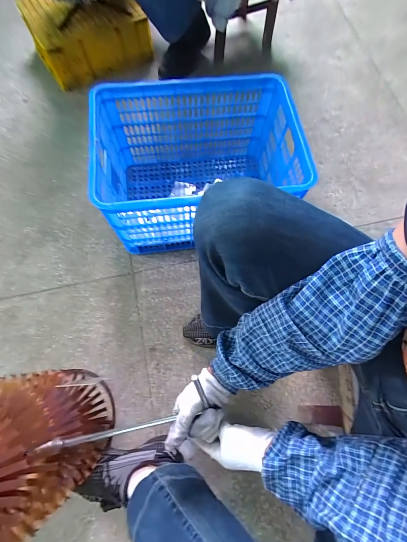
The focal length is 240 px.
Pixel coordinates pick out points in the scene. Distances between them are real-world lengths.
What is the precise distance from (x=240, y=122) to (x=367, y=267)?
0.65 meters

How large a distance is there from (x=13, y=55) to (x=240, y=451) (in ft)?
4.56

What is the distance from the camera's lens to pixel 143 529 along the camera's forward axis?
1.297 ft

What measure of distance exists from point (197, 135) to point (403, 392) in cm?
76.3

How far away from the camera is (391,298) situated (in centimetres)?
21.9

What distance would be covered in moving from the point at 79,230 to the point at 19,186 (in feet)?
0.84

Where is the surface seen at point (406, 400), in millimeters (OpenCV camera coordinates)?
(235, 150, 280)

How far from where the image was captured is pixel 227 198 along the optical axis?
0.25 meters

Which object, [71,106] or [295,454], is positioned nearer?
[295,454]

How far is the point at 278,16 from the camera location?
927 mm

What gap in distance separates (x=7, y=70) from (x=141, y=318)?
1044 millimetres

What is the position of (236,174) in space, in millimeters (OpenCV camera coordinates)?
(111, -329, 823)

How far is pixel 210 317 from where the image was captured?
51.9cm

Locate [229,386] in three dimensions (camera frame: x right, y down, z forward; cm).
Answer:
(4.1, 18.2, 37.9)

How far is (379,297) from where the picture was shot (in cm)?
22.5

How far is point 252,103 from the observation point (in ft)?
2.15

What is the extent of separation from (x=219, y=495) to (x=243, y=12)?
159.2 cm

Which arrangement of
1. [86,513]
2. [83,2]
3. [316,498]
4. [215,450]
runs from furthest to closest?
[83,2], [86,513], [215,450], [316,498]

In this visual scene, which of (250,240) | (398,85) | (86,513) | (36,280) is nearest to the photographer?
(250,240)

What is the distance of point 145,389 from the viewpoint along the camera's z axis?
1.997 feet

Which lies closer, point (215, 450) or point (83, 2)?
point (215, 450)

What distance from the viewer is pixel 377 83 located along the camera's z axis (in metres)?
1.02

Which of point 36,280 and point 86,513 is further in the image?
point 36,280
